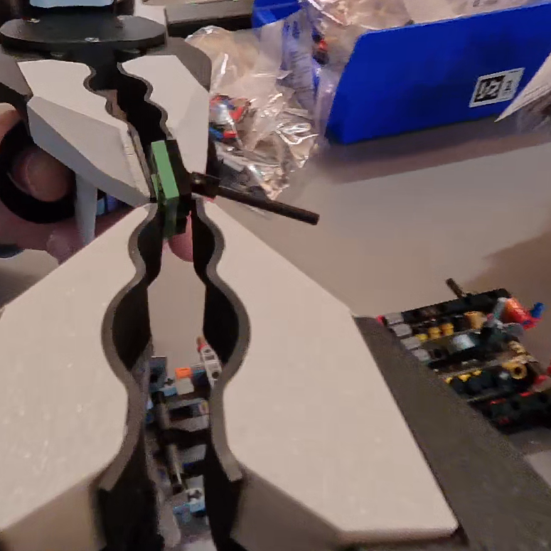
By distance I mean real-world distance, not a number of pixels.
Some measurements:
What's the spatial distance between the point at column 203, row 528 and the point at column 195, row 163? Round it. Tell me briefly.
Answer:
Around 19 centimeters.
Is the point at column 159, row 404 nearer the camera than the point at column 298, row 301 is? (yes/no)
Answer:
no
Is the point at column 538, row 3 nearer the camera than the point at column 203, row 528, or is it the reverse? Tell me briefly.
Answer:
The point at column 203, row 528 is closer.
